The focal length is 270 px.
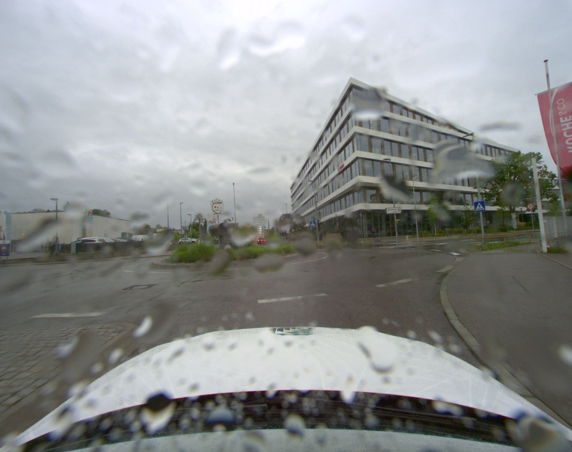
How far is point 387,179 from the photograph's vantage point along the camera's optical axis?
4874 centimetres

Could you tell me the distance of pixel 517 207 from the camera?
48098mm

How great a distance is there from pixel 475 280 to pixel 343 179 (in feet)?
162

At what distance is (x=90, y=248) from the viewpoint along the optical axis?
28.5m

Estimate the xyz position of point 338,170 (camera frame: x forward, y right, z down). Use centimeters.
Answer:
(5631, 1068, -1135)

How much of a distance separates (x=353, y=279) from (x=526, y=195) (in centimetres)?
5503

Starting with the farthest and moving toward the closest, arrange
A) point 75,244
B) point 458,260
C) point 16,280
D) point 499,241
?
point 75,244, point 499,241, point 16,280, point 458,260

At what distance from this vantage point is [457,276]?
7.23 meters

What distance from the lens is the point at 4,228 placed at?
3516 cm

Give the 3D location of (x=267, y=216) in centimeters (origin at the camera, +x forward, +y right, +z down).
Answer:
(1789, -120, -61)

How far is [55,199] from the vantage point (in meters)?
24.6

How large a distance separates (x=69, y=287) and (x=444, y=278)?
37.7 feet

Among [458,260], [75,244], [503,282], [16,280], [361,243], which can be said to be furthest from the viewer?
[361,243]

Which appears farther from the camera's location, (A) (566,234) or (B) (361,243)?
(B) (361,243)

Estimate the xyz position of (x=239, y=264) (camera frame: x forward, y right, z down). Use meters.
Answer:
(13.51, -2.27, 1.86)

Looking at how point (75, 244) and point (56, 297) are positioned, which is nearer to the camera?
point (56, 297)

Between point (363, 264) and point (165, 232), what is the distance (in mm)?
39047

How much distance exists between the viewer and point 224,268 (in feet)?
43.1

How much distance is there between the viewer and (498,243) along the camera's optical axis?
59.1 ft

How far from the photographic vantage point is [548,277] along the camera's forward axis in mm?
6072

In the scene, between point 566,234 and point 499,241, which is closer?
point 566,234

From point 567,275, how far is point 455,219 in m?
15.1

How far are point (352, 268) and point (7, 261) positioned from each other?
961 inches
